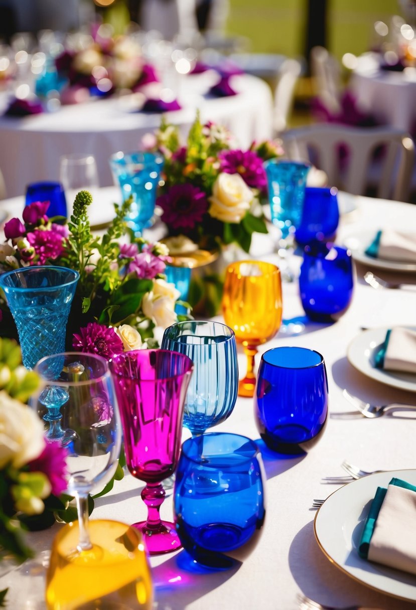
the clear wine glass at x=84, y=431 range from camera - 85.8 cm.
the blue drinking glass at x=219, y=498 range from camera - 90.5 cm.
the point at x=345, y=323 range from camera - 141.3 cm.
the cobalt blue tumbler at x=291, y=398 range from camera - 105.8 cm.
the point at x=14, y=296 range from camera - 102.2 cm.
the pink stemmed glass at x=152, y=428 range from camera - 91.3 cm.
